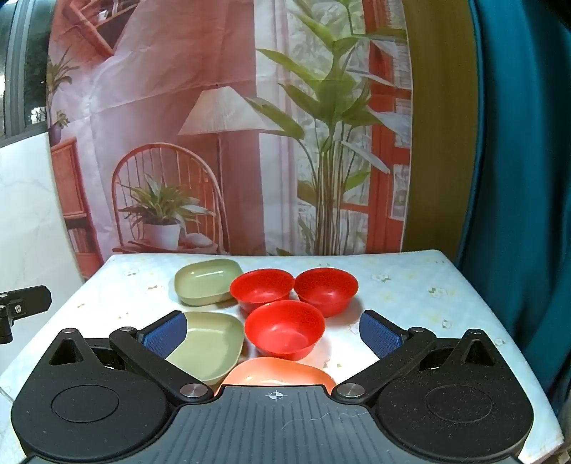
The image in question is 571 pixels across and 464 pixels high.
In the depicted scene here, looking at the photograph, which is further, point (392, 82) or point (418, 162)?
point (418, 162)

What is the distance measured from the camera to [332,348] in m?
0.394

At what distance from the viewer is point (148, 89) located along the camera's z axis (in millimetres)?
606

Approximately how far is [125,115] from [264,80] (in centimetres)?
43.8

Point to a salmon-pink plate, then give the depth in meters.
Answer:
[278,371], 0.337 meters

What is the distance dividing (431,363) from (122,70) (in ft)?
3.052

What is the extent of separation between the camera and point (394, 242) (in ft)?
2.294

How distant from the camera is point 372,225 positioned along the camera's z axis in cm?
69.2

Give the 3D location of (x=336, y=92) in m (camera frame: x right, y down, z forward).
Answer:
(0.155, -0.385, 0.560)

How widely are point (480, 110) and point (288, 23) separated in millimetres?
586

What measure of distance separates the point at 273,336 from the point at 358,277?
25.9 centimetres

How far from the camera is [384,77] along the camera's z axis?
1.696 feet

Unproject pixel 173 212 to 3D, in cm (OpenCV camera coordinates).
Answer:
(-30.5, -11.6, 77.4)

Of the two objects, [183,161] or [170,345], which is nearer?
[170,345]

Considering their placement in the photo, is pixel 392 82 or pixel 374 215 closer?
pixel 392 82

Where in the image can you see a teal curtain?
(517, 178)

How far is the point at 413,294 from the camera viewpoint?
1.626ft

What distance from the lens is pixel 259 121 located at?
622mm

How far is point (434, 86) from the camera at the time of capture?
52.7cm
